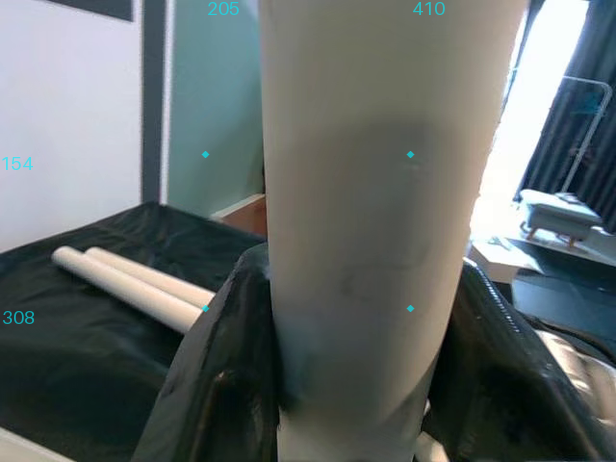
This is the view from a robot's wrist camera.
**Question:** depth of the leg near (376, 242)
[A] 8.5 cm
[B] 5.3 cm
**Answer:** B

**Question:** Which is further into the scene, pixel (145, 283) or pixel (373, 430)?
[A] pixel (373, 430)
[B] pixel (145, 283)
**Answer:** B

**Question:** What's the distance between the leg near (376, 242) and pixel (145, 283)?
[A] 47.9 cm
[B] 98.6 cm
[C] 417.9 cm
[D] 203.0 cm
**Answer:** A

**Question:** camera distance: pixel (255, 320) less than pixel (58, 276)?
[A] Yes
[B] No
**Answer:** A

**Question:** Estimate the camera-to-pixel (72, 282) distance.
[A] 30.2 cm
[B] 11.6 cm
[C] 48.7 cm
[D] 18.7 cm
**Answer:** C

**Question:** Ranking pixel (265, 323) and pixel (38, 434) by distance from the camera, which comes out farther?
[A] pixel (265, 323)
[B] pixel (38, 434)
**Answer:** B

